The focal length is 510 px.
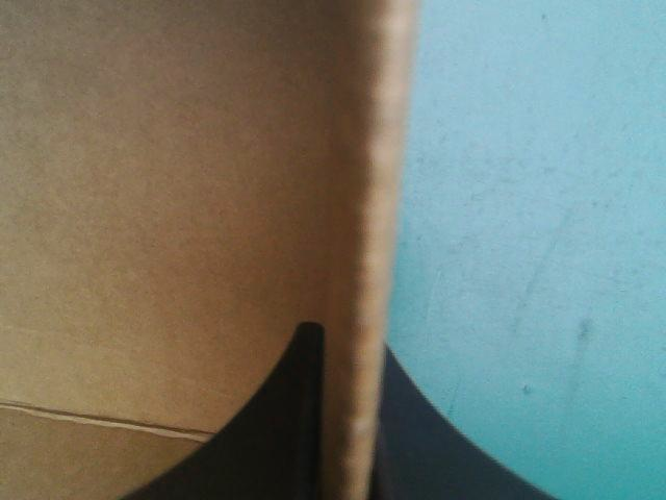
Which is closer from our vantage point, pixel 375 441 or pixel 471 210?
pixel 375 441

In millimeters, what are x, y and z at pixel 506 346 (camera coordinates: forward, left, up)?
(243, -82, -57)

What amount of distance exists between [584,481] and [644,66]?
0.196 meters

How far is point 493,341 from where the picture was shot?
24.3 cm

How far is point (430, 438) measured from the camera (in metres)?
0.075

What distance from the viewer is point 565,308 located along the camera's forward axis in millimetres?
242

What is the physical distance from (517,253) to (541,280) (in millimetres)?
17

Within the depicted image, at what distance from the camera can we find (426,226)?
0.789ft

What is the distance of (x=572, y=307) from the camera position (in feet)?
0.793

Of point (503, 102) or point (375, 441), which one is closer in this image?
point (375, 441)

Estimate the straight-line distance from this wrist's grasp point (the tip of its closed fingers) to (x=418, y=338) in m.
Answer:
0.129

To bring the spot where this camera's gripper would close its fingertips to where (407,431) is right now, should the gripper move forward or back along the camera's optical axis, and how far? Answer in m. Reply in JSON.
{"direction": "back", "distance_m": 0.046}

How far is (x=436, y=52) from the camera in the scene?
0.237 meters

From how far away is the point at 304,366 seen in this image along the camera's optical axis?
0.316ft

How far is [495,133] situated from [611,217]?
66 millimetres

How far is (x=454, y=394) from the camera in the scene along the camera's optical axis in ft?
0.801

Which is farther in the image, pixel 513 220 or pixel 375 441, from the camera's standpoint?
pixel 513 220

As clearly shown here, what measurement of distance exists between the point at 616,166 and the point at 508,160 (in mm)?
49

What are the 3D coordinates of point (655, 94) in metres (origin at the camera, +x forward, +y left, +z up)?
(0.238, -0.148, 0.060)

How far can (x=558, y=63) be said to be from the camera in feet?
0.779

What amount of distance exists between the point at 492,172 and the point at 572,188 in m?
0.037

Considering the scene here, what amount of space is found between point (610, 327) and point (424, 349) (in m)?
0.087

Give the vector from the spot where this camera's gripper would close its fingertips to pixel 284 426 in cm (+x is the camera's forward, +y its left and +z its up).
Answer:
(-4.6, 0.8, 0.2)

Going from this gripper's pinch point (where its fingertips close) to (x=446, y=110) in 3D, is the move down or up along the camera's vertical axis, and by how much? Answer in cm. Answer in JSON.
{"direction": "up", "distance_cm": 8.5}

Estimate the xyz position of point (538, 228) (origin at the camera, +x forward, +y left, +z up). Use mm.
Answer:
(240, -96, -1)
